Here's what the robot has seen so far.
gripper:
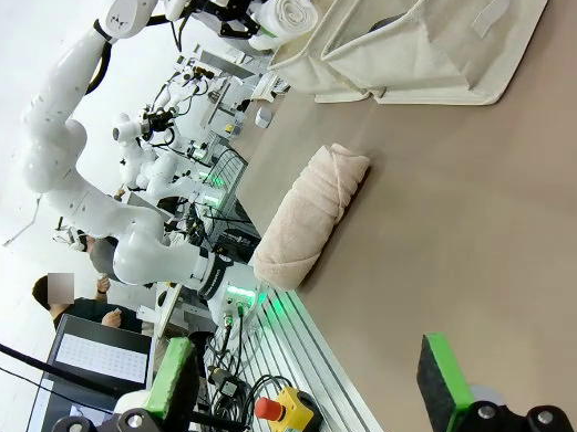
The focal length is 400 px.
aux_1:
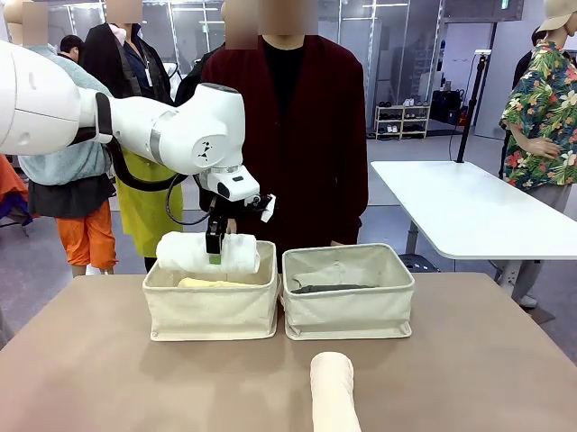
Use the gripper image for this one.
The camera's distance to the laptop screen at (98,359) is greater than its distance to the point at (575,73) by 85.9 centimetres.
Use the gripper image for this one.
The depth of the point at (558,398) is 19.8 centimetres.
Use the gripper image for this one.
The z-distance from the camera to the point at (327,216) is 53.8 centimetres.
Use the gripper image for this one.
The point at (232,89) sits 348.4 centimetres from the camera.
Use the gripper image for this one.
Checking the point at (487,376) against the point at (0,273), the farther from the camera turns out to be the point at (0,273).
